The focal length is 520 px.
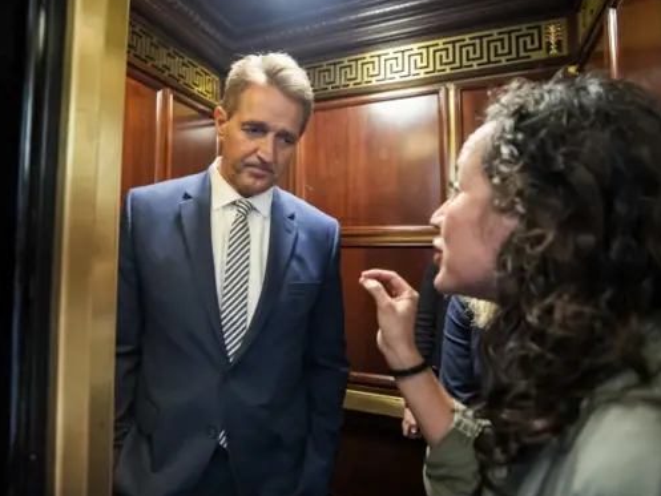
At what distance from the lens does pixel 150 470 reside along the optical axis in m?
0.92

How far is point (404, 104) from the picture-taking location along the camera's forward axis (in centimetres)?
222

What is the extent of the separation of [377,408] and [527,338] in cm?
164

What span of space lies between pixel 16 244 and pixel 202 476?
77 cm

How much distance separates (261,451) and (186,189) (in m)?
0.54

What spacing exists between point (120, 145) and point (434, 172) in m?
1.91

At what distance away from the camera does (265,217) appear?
1.10m

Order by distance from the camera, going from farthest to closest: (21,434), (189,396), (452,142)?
(452,142) > (189,396) > (21,434)

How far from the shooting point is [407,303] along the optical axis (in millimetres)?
1010

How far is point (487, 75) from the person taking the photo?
2.11 meters

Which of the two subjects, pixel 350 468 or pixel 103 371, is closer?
pixel 103 371

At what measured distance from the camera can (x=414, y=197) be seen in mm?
2182

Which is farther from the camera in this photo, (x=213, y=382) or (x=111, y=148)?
(x=213, y=382)

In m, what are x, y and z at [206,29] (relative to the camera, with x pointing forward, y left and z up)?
(2.22, 0.54, 0.94)

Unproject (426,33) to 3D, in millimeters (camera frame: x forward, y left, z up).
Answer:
(2169, -392, 882)

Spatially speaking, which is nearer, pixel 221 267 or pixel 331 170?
pixel 221 267

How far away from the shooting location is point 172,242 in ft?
3.26

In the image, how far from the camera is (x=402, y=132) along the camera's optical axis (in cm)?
221

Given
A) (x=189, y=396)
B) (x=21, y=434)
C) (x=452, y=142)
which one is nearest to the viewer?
(x=21, y=434)

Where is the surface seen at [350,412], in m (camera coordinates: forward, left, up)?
(2.23, -0.08, -0.71)

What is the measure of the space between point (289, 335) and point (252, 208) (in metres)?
0.28

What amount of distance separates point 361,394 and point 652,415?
1.78m

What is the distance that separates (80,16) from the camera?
1.04 feet
